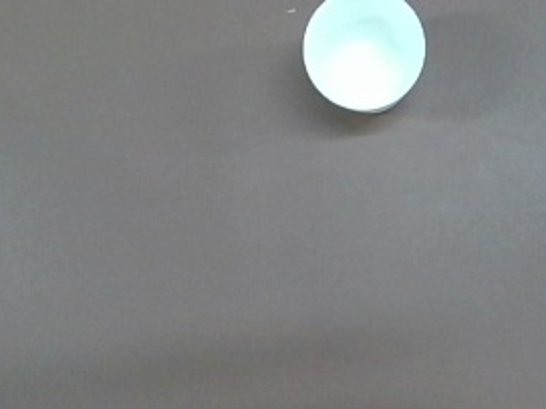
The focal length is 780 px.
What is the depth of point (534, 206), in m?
0.562
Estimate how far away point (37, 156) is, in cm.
58.4
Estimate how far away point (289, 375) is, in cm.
58.3
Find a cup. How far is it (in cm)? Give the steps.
Location: (365, 37)
Endpoints: (303, 49), (424, 49)
Size in pixels = 424 - 303 = 121 px
Physical size: about 7.6 cm
Distance = focal length * physical size / size in pixels = 780 * 7.6 / 121 = 49.0 cm
